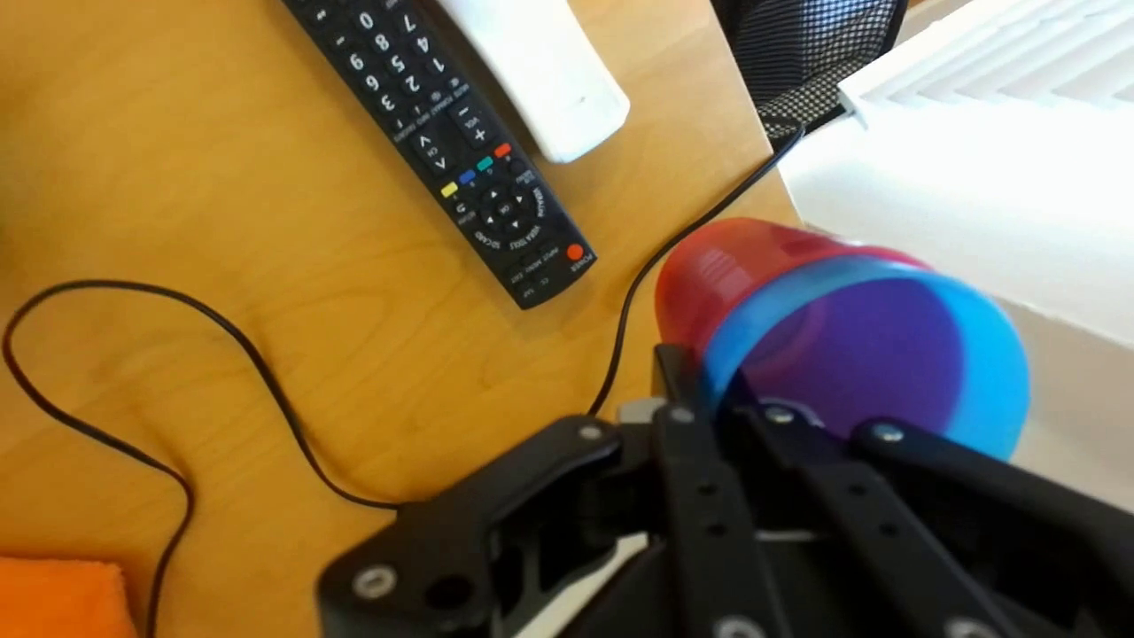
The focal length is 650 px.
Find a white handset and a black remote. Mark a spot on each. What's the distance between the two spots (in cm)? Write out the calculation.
White handset: pixel (525, 34), depth ≈ 29.7 cm
Black remote: pixel (435, 116), depth ≈ 30.4 cm
Offset across the image ≈ 5.5 cm
Depth offset = 30.4 − 29.7 = 0.7 cm
Straight-line distance = √(offset across the image² + depth offset²) = √(5.5² + 0.7²) = 5.5 cm
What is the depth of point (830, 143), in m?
0.640
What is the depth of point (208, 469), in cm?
37.7
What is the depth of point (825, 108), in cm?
69.4
